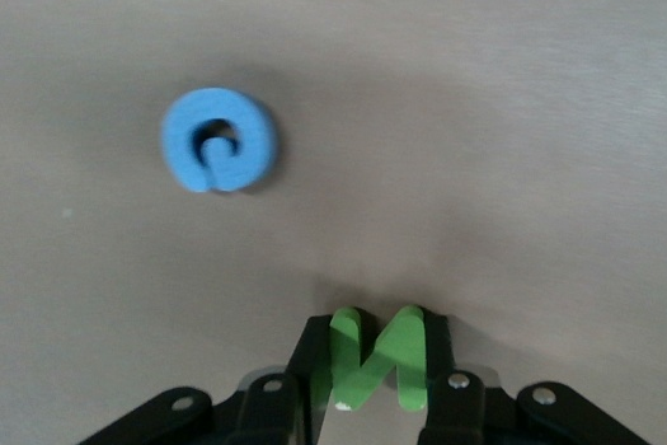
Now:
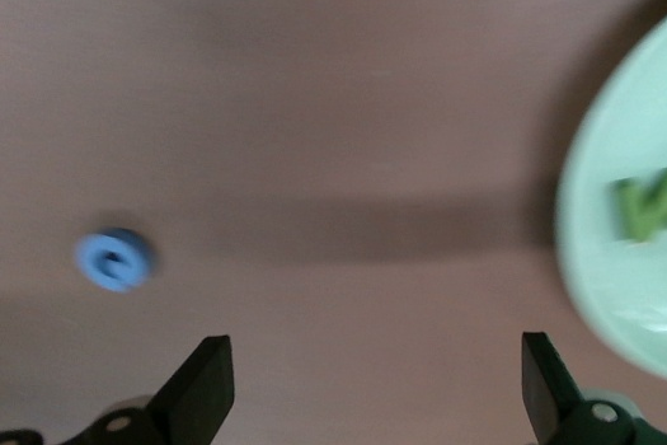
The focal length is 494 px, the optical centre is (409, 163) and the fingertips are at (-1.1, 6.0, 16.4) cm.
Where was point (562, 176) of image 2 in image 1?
out of view
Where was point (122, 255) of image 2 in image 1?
[243, 132]
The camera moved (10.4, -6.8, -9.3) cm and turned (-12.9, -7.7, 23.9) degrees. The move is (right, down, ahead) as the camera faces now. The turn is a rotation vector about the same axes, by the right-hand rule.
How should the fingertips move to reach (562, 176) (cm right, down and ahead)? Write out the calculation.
Match in image 1: out of view, so can't triangulate
Estimated depth ≈ 21.7 cm
Right of the camera = (x − centre x) × depth / focal length = (562 − 409) × 21.7 / 494 = 6.7 cm
Down from the camera = (y − centre y) × depth / focal length = (176 − 163) × 21.7 / 494 = 0.6 cm
From the fingertips = (right, down, depth) − fingertips = (6.7, 0.6, 21.7) − (-1.1, 6.0, 16.4) = (7.8, -5.4, 5.3) cm
Between the fingers? no
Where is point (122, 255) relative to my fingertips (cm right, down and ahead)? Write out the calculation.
Match in image 1: (243, 132)
Lens distortion: small
Without the rotation = (243, 132) rotated by (12.9, 7.7, -23.9) degrees = (288, 80)
Shift in y = 80 − 255 = -175 px
Pixels from centre = 80 − 163 = -83 px
Depth = (focal length × move down − pixels from centre × move ahead) / shift = (494 × (-6.8) − (-83) × (-9.3)) / (-175) = (-3359.2 − 771.9) / (-175) = -4131.1 / (-175) = 23.6 cm
Right of the camera ≈ -13.9 cm
Down from the camera ≈ 4.4 cm
From the fingertips = (right, down, depth) − fingertips = (-13.9, 4.4, 23.6) − (-1.1, 6.0, 16.4) = (-12.8, -1.6, 7.2) cm
Between the fingers? no
